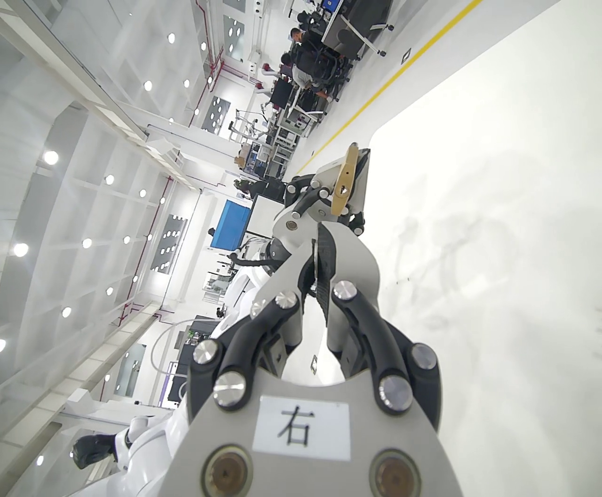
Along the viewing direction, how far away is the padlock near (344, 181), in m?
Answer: 0.18 metres
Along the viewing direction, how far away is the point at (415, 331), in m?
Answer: 0.30 metres
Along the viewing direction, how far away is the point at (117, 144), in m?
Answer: 3.84 metres
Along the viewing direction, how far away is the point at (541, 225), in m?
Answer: 0.20 metres
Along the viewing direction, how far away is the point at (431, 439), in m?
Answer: 0.05 metres
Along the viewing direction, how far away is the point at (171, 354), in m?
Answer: 5.35 metres
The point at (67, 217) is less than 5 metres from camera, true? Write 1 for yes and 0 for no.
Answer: 1
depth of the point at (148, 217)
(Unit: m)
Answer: 5.65 metres
